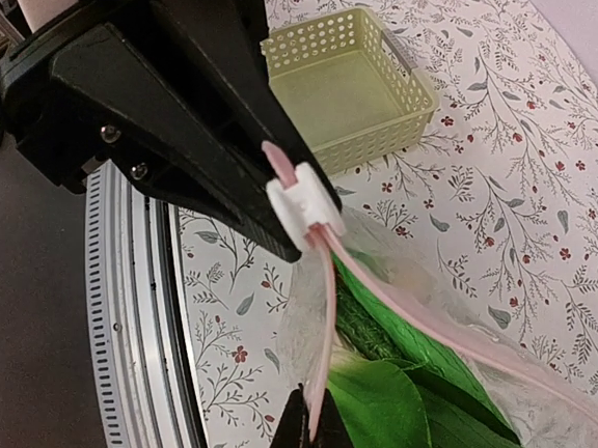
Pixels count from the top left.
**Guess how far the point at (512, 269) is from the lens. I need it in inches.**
About 14.2 inches from the camera.

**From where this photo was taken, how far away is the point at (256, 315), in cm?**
I'd say 38.9 centimetres.

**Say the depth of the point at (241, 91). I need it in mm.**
Looks like 77 millimetres.

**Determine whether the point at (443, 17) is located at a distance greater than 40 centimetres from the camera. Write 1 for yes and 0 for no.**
1

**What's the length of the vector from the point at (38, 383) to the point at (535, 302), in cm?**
Just about 67.9 centimetres.

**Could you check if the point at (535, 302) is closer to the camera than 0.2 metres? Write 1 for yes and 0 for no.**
0

